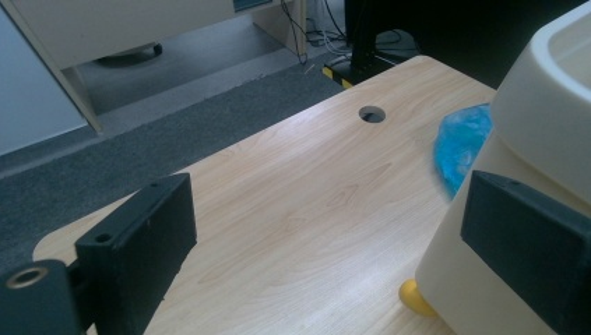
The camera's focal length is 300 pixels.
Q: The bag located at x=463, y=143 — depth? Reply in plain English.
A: Depth: 44.0 cm.
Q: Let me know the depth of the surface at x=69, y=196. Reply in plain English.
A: It's roughly 115.8 cm from the lens.
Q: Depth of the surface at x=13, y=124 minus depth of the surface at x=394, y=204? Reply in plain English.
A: I'd say 73.8 cm.
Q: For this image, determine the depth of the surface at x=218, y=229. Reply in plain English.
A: About 40.9 cm from the camera.
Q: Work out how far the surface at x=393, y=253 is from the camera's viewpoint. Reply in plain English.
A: About 38.5 cm from the camera.
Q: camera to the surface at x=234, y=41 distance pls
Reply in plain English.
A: 189.2 cm, roughly.
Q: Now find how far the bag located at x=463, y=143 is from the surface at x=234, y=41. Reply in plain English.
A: approx 175.4 cm
